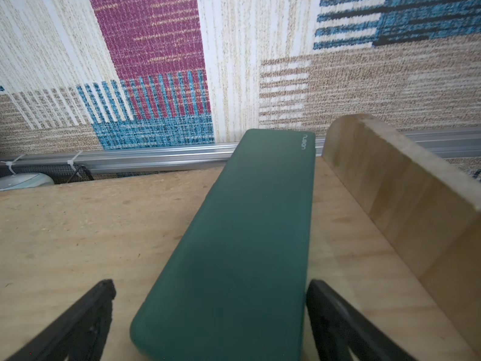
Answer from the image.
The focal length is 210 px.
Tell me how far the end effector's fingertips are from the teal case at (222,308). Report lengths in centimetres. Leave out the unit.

0.8

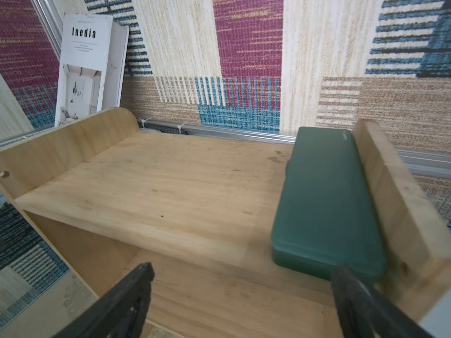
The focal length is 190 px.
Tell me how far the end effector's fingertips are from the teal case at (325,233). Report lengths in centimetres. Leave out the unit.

7.0

